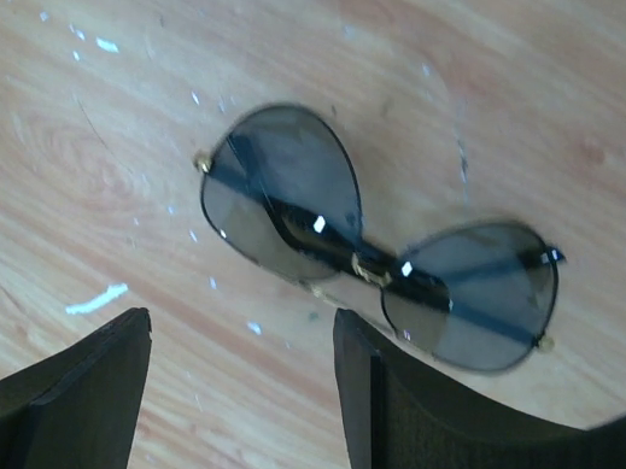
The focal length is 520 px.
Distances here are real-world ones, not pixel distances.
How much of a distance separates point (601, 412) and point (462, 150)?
0.122m

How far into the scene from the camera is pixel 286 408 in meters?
0.229

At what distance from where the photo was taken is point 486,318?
206 mm

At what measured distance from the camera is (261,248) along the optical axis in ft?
0.678

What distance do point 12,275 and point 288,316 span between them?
0.415 ft

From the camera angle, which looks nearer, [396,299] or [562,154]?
[562,154]

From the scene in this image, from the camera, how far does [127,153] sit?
0.199 m

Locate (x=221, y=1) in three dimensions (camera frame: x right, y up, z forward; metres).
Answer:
(-0.032, 0.081, 0.180)

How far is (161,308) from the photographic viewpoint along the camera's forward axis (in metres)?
0.219

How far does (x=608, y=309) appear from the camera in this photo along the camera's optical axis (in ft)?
0.666

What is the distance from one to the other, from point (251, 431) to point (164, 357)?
0.053m

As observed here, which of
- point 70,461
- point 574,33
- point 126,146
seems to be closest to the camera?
point 70,461

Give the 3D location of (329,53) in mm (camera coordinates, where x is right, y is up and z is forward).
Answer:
(5, 63, 183)

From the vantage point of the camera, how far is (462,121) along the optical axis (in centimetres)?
18.7

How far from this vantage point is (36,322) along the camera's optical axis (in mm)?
227

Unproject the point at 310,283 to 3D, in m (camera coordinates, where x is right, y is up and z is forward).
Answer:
(-0.001, -0.020, 0.210)

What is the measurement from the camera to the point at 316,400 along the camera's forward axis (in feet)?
0.742

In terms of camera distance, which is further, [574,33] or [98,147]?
[98,147]

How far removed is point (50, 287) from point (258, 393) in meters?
0.105

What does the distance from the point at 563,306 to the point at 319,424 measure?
4.38 inches

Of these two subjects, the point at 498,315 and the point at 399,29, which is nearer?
the point at 399,29

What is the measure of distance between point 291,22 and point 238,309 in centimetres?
11.3

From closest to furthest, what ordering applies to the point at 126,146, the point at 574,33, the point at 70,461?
the point at 70,461 < the point at 574,33 < the point at 126,146
